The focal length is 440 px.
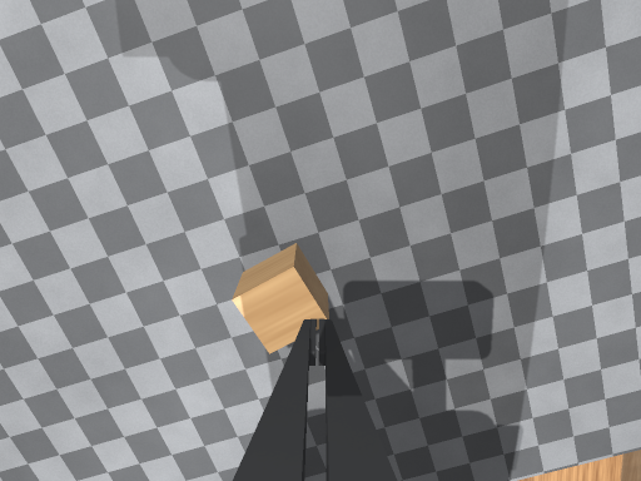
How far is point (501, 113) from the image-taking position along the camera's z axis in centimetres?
18.0

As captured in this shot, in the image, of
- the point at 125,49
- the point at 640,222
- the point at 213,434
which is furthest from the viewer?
the point at 213,434

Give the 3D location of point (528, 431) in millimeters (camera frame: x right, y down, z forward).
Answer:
(109, 100, 232)

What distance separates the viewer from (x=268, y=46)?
0.563 feet

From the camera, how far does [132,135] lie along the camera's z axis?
18.2 centimetres

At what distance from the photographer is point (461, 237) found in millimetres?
197

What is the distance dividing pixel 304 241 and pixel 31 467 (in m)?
0.19

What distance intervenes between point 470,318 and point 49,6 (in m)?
0.22

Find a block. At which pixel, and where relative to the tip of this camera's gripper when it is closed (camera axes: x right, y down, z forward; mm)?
(281, 297), offset (-15, -8, 12)

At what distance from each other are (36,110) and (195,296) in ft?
0.33

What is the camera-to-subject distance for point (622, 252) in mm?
200

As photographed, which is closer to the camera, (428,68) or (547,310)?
(428,68)

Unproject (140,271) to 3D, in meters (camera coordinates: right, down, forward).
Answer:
(-0.081, 0.014, 0.201)

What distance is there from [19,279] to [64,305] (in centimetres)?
2.2

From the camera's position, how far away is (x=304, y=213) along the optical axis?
0.19m

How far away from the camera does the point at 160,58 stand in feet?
0.57

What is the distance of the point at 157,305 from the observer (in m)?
0.21

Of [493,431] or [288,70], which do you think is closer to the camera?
[288,70]
